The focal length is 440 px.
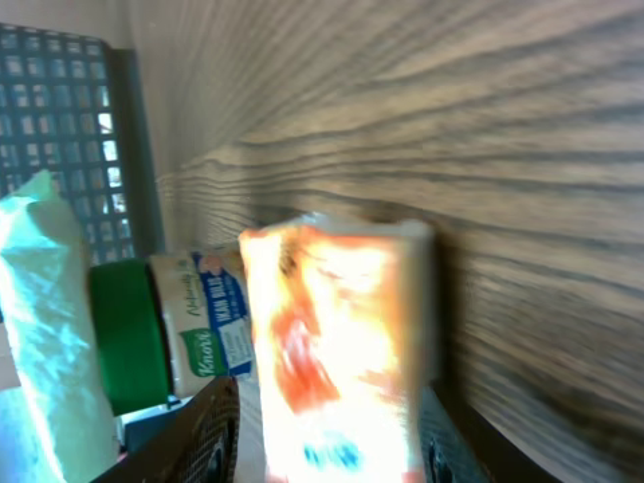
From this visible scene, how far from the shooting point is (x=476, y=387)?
0.108 m

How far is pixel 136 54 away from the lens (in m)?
0.612

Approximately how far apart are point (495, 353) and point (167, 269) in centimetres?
13.9

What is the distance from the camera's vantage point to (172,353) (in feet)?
0.574

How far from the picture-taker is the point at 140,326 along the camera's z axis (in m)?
0.171

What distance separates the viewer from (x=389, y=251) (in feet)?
0.316

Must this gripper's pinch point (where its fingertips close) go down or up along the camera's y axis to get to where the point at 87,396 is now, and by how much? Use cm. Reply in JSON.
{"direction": "down", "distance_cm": 2.3}

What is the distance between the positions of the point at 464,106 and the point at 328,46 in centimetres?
6.8

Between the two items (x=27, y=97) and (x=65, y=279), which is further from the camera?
(x=27, y=97)

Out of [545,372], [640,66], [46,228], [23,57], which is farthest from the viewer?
[23,57]

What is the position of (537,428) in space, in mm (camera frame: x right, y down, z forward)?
(47, 41, 93)

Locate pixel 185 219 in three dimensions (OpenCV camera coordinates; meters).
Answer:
(-0.139, -0.023, 0.449)

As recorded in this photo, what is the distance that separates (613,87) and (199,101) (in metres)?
0.298

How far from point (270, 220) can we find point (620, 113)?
6.79 inches

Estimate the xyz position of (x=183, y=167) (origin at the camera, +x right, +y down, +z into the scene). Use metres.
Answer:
(-0.132, -0.071, 0.419)

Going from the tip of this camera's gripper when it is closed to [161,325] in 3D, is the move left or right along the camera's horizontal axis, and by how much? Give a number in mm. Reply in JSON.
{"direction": "left", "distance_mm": 66}

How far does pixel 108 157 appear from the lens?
604 mm

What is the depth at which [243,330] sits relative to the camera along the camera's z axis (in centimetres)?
18.7

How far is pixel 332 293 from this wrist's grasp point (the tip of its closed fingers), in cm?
2.5

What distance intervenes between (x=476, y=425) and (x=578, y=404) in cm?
2.9

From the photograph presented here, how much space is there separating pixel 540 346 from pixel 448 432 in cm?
3.2

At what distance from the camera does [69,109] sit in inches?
22.74

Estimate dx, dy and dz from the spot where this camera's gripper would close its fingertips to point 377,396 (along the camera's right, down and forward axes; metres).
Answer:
(0.011, 0.002, 0.007)

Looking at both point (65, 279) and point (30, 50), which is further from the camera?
point (30, 50)

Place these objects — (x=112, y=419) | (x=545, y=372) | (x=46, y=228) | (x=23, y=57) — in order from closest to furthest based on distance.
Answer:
(x=545, y=372)
(x=46, y=228)
(x=112, y=419)
(x=23, y=57)

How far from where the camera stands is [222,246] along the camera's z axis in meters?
0.209

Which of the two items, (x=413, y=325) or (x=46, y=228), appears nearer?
(x=413, y=325)
